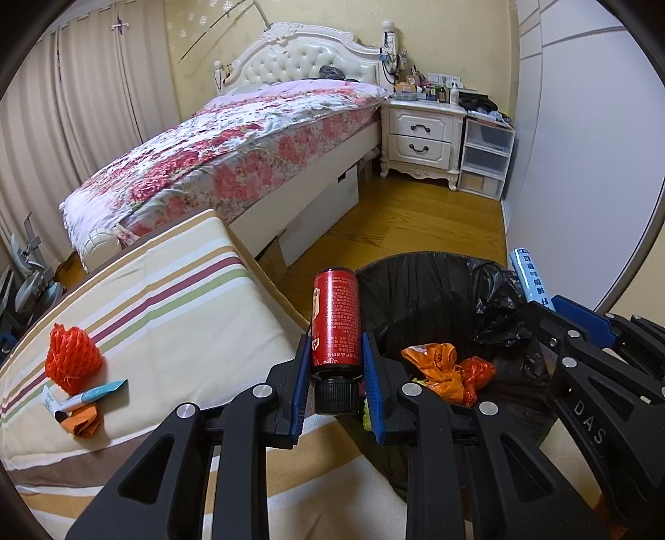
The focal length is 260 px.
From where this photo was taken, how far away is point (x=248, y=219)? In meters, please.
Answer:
0.747
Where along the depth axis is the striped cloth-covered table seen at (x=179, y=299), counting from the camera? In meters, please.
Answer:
0.188
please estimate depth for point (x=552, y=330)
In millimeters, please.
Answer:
95
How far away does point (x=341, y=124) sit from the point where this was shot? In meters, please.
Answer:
1.041
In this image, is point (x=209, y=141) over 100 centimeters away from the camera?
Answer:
No.
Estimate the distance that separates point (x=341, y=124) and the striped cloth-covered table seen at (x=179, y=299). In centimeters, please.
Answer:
114.3
